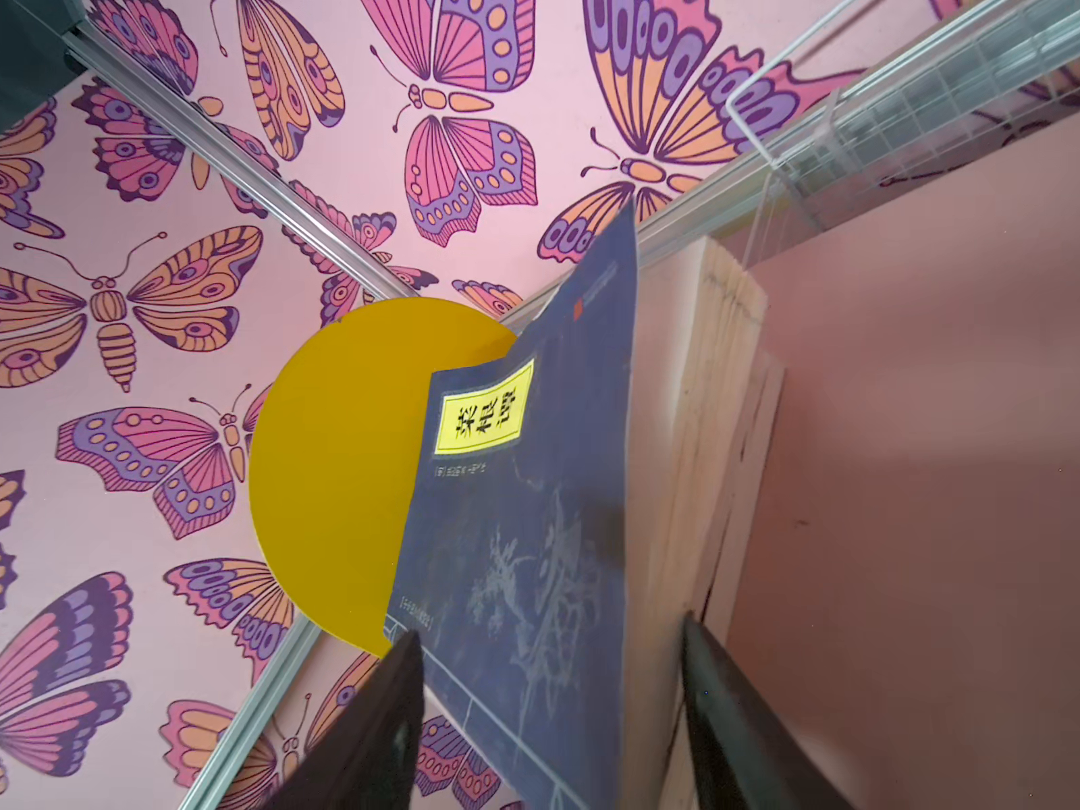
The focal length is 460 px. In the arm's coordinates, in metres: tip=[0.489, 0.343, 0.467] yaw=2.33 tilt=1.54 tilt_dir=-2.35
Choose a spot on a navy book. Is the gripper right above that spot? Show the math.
Navy book: at (525, 696)
Where the gripper would land: (689, 740)
Gap right in the image ≈ -0.016 m
Gap up in the image ≈ 0.002 m
Image right, in the arm's axes = (cos(yaw), sin(yaw)) = (cos(2.33), sin(2.33)) = (-0.688, 0.725)
Image up, in the arm's axes = (-sin(yaw), cos(yaw)) = (-0.725, -0.688)
Move = gap right × image right + gap up × image up = -0.016 × (-0.688, 0.725) + 0.002 × (-0.725, -0.688) = (0.010, -0.013) m
Target = tip + move = (0.489, 0.343) + (0.010, -0.013) = (0.499, 0.330) m
Length of the move = √(0.010² + (-0.013)²) = 0.016 m
Lined up (within 0.02 m)? 0.016 < 0.02, so yes
